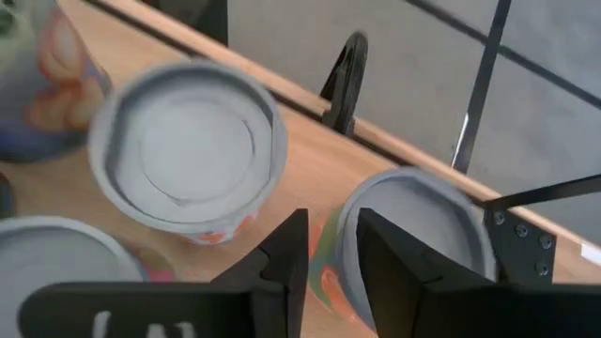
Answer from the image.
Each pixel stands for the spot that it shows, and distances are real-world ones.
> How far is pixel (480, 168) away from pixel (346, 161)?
1232 mm
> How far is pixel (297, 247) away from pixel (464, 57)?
1577 mm
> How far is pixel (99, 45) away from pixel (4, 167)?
81 mm
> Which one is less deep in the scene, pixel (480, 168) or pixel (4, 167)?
Pixel (4, 167)
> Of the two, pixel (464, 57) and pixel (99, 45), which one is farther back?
Pixel (464, 57)
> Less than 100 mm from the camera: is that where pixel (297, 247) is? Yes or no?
Yes
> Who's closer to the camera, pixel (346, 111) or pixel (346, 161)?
Pixel (346, 161)
